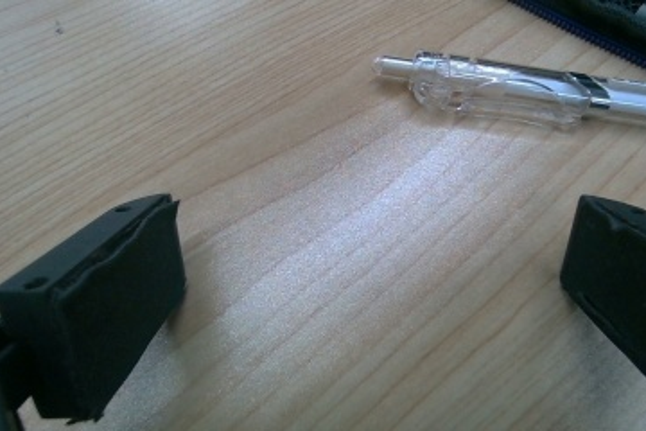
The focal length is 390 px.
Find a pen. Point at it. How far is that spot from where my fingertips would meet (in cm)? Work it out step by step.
Where the fingertips would meet: pixel (382, 222), depth: about 11.2 cm
Pen: pixel (460, 85), depth: about 11.2 cm
Forward = object depth - fingertip depth = 11.2 - 11.2 = 0.0 cm
Right of the fingertips: about 2.3 cm
Down from the fingertips: about -4.0 cm
Distance = sqrt(forward^2 + right^2 + down^2) = sqrt(0.0^2 + 2.3^2 + (-4.0)^2) = 4.6 cm
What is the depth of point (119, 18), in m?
0.130
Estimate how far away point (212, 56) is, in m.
0.125
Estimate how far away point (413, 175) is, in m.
0.109
